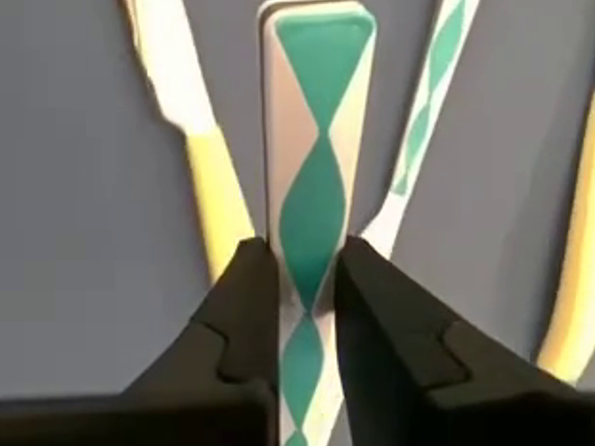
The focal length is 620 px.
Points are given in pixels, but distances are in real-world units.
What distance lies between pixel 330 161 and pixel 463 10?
14.1cm

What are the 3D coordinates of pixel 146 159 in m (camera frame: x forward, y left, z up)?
(0.179, 0.045, 0.019)

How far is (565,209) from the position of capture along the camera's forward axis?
25.5 centimetres

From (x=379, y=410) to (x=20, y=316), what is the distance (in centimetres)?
12.9

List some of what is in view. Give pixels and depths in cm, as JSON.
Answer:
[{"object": "green-and-white patterned utensil", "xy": [310, 119], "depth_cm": 9.0}]

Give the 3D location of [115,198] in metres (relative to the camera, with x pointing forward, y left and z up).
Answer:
(0.177, 0.053, 0.007)

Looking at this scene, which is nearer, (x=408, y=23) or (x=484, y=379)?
(x=484, y=379)

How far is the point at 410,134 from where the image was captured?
21.4 centimetres

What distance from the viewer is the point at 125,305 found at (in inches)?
7.23

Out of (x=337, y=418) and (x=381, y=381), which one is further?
(x=337, y=418)

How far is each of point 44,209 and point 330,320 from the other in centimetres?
10.4

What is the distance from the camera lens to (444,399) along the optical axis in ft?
0.205

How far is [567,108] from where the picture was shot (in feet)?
0.810

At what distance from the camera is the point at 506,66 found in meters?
0.231

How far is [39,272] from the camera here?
0.171 meters

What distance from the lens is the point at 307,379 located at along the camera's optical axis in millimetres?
115

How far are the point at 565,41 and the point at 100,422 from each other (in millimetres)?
248

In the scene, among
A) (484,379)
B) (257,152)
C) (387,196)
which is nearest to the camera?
(484,379)
